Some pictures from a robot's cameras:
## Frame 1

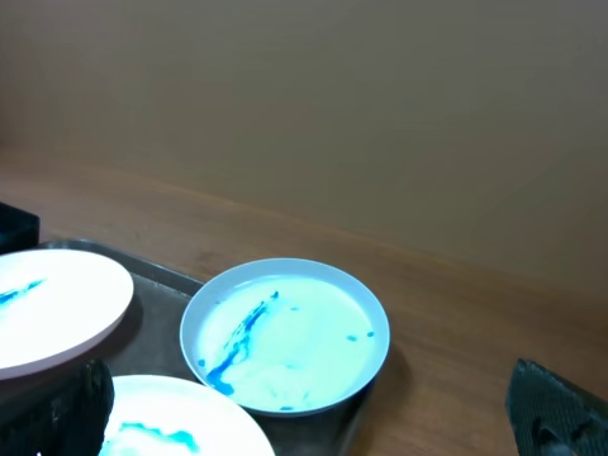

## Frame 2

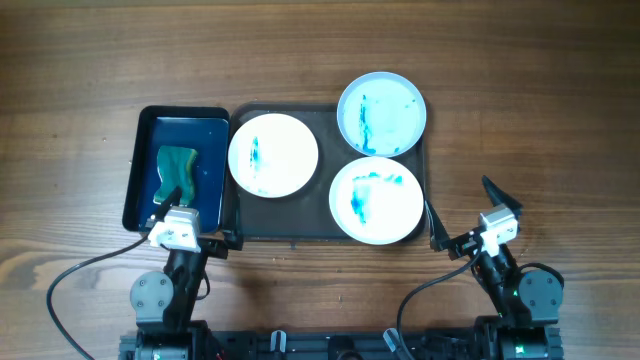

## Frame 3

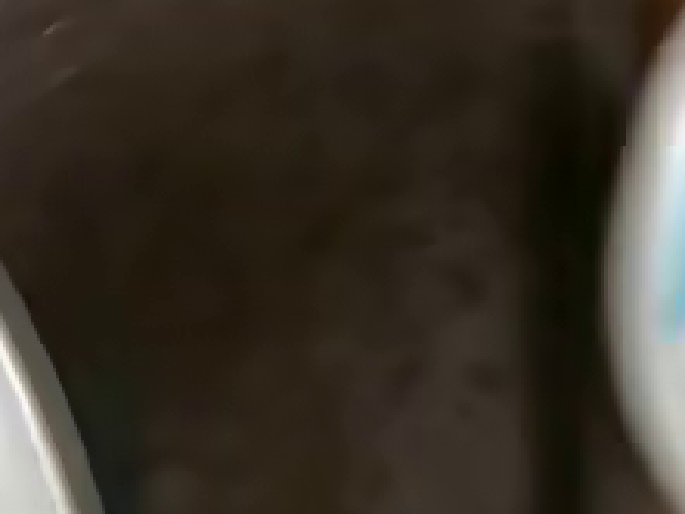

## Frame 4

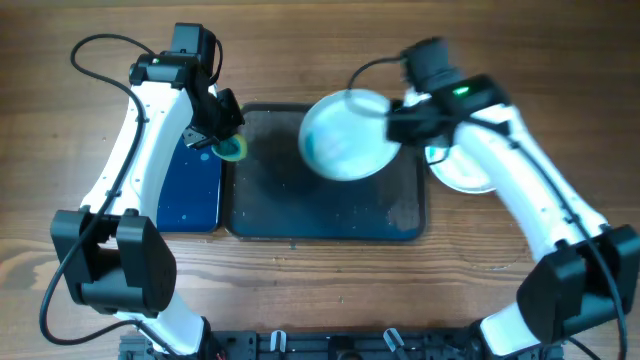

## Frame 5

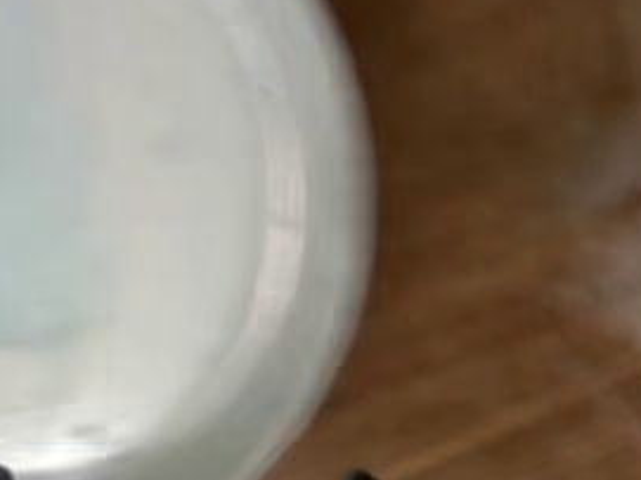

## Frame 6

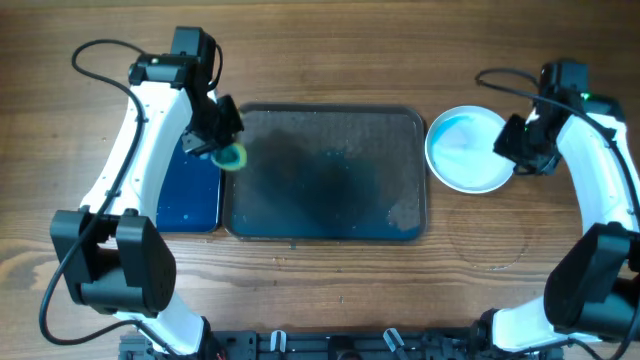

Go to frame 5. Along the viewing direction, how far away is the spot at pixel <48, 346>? The camera sees the spot at pixel <48, 346> at a depth of 18.3 cm.
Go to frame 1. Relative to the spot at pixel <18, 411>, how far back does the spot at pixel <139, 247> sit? The offset in depth of the spot at pixel <139, 247> relative to the spot at pixel <18, 411> is 46.2 cm.
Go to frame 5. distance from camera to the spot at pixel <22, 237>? The distance from the camera to the spot at pixel <22, 237> comes out to 17.4 cm.
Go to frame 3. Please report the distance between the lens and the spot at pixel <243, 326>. The distance from the camera to the spot at pixel <243, 326> is 23.1 cm.
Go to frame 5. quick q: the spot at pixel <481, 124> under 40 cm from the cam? yes
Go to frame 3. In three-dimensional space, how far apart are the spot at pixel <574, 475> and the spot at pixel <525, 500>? The actual distance between the spot at pixel <574, 475> and the spot at pixel <525, 500> is close to 1.2 cm.
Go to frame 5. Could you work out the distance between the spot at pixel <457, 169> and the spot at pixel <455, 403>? The 3D distance between the spot at pixel <457, 169> and the spot at pixel <455, 403> comes to 6.1 cm.
